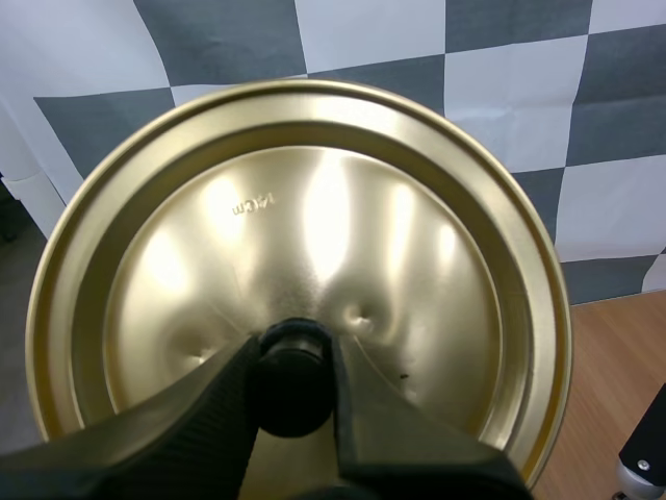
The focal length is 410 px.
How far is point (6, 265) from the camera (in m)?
2.17
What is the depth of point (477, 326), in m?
0.15
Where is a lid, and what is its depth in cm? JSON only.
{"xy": [327, 202], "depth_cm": 15.2}
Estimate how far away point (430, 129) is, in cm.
14.9
